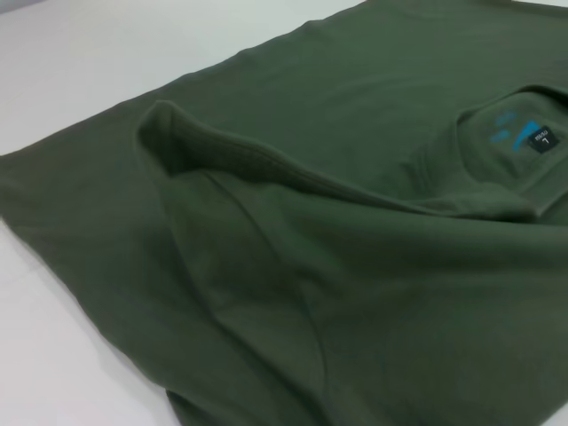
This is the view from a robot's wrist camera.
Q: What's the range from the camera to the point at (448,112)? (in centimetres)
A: 39.7 cm
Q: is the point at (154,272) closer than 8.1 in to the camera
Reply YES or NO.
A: NO
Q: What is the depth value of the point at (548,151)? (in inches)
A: 13.5 in
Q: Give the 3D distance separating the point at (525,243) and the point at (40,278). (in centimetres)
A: 26.2 cm
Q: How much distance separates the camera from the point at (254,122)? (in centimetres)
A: 42.0 cm
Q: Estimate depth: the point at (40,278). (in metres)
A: 0.311 m
